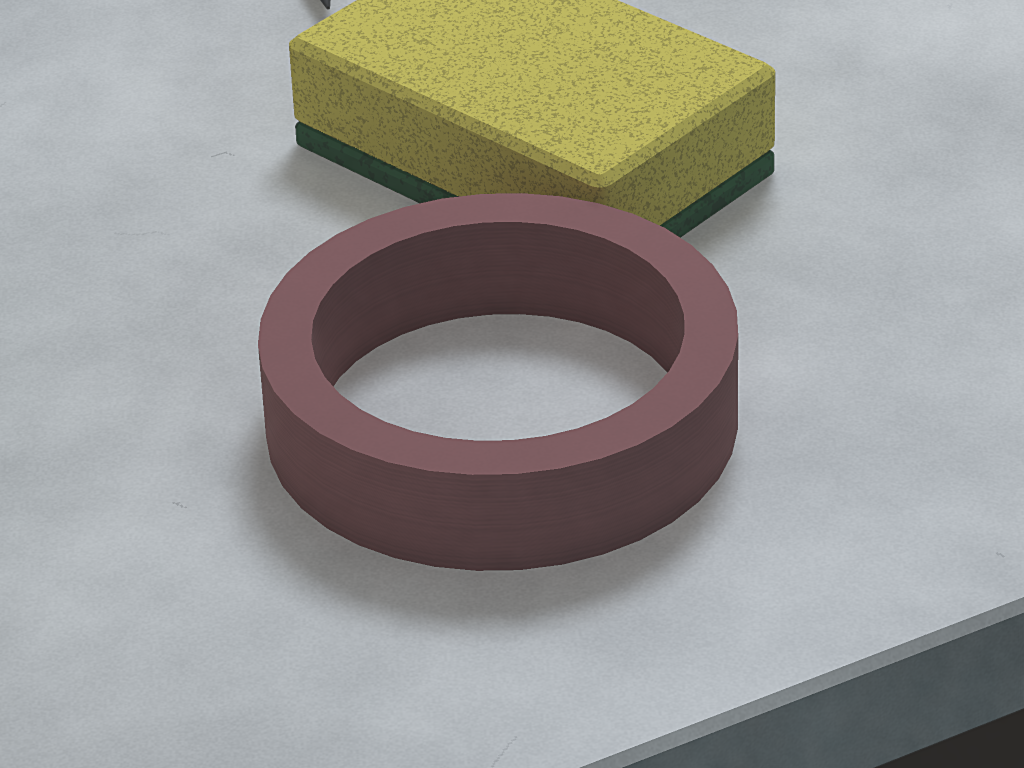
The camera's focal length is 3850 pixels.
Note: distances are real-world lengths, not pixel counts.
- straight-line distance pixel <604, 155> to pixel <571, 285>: 3 cm.
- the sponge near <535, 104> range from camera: 84 cm.
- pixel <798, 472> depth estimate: 78 cm.
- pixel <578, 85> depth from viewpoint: 85 cm.
